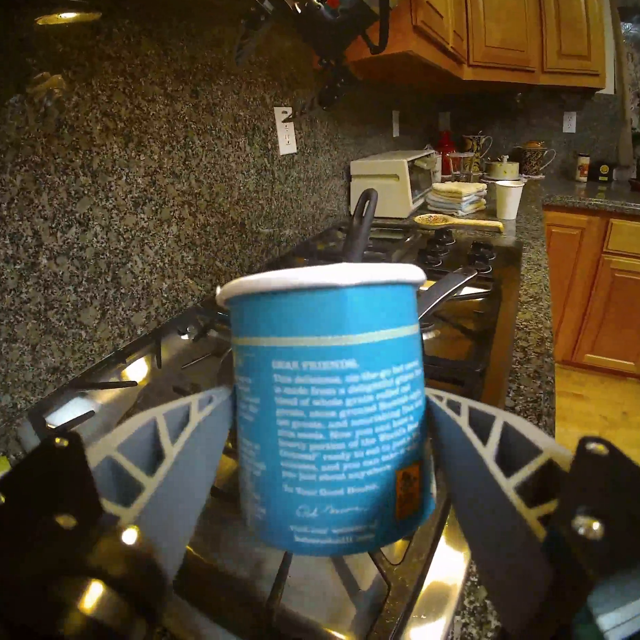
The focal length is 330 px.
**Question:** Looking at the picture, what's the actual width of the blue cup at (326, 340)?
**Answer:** 5.7 cm

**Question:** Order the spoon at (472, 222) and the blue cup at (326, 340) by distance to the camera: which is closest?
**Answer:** The blue cup

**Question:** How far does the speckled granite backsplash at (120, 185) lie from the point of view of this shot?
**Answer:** 48.5 cm

